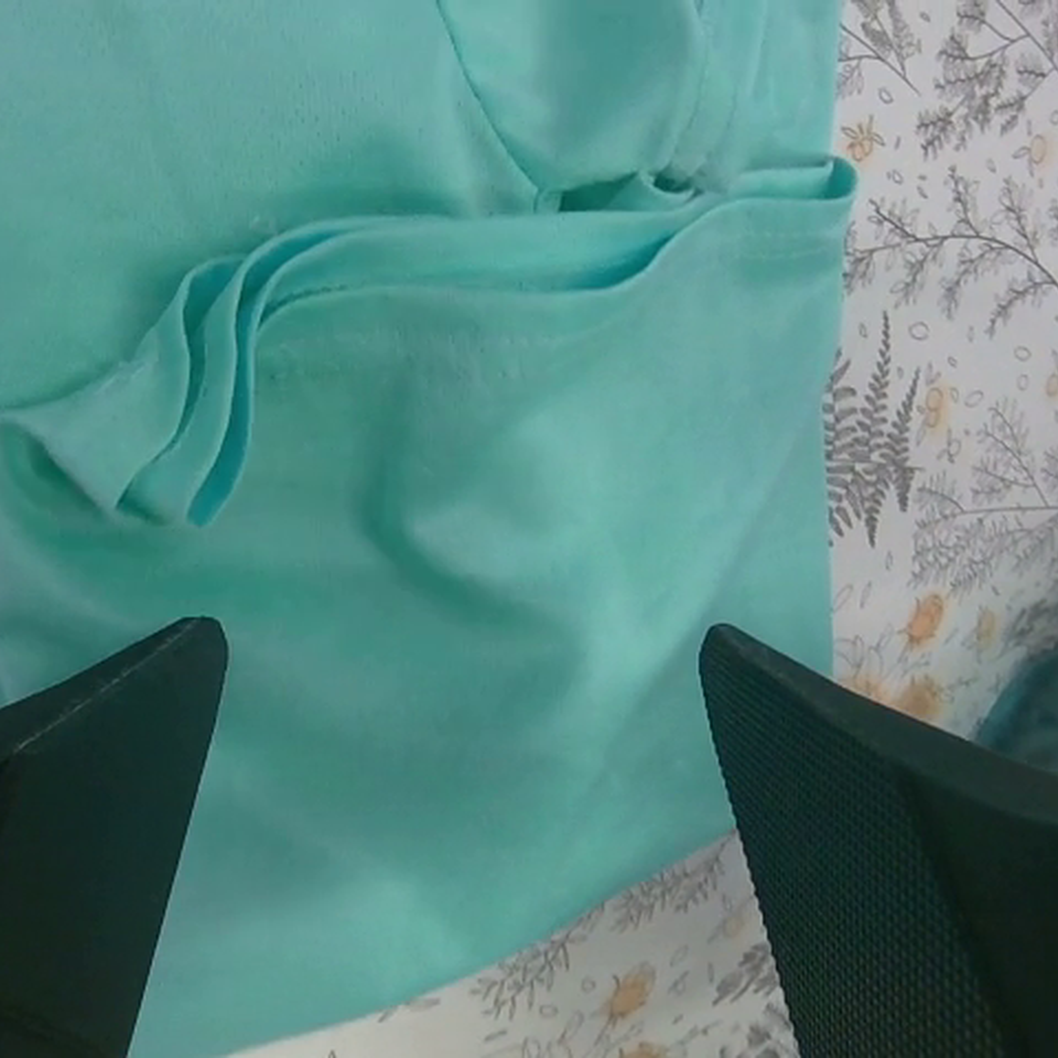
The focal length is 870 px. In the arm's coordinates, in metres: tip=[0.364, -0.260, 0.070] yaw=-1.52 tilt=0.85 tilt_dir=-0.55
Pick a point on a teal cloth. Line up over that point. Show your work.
Teal cloth: pixel (395, 340)
Spot straight below the gripper: (379, 601)
Error right in the picture ≈ 0.002 m
Error up in the picture ≈ 0.050 m
Picture right, in the arm's axes = (cos(yaw), sin(yaw)) = (cos(-1.52), sin(-1.52)) = (0.051, -0.999)
Picture up, in the arm's axes = (-sin(yaw), cos(yaw)) = (0.999, 0.051)
Move = error right × picture right + error up × picture up = 0.002 × (0.051, -0.999) + 0.050 × (0.999, 0.051) = (0.050, 0.001) m
New position = tip + move = (0.364, -0.260) + (0.050, 0.001) = (0.414, -0.259) m
Length of the move = √(0.050² + 0.001²) = 0.050 m
Lined up before the move (within 0.02 m)? 0.050 ≥ 0.02, so no
